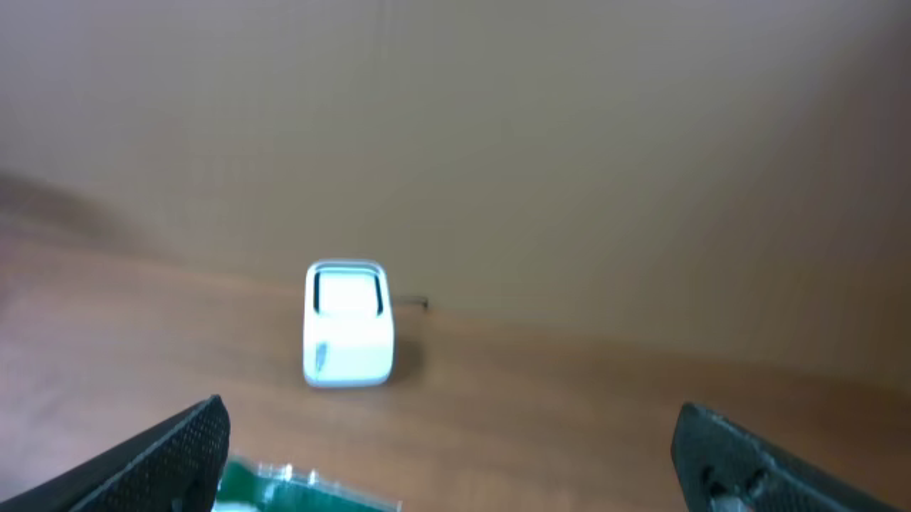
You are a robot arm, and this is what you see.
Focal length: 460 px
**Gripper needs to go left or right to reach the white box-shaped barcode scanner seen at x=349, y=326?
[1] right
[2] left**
[2] left

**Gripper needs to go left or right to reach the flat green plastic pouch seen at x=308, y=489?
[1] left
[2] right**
[1] left

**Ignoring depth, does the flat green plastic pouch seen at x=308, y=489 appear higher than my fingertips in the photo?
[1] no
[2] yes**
[1] no

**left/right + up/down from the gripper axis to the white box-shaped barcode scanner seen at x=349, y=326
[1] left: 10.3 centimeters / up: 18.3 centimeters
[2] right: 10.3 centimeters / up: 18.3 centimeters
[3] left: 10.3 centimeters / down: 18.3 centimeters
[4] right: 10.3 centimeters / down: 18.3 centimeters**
[3] left: 10.3 centimeters / down: 18.3 centimeters

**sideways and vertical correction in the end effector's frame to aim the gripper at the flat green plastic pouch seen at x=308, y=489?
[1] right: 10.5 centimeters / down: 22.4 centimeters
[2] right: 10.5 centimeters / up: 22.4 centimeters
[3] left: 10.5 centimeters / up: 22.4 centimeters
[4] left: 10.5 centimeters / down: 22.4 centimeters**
[4] left: 10.5 centimeters / down: 22.4 centimeters

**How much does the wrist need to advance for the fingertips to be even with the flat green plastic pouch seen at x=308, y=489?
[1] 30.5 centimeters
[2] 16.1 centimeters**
[2] 16.1 centimeters

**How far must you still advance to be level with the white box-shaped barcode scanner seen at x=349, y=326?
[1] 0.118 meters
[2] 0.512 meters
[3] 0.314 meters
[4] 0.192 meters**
[3] 0.314 meters

